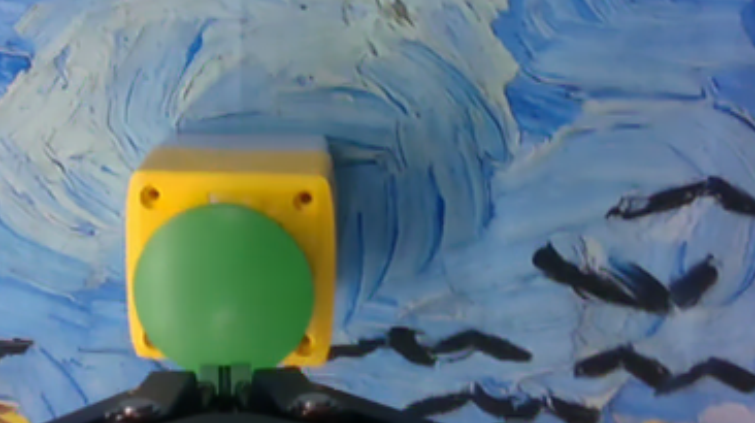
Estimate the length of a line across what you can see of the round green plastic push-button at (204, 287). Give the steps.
Physical size ~ 5.8 cm
Opposite edges: (134, 290), (311, 284)
Size in pixels = sqrt((311 - 134)**2 + (290 - 284)**2) = 177 px
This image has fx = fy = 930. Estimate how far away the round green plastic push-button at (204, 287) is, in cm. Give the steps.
Depth = focal length * physical size / size in pixels = 930 * 5.8 / 177 = 30.5 cm
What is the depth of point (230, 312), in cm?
30.2
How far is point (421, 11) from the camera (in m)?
0.365
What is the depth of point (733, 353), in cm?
37.9
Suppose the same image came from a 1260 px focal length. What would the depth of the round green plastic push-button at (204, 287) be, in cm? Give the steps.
Depth = focal length * physical size / size in pixels = 1260 * 5.8 / 177 = 41.3 cm
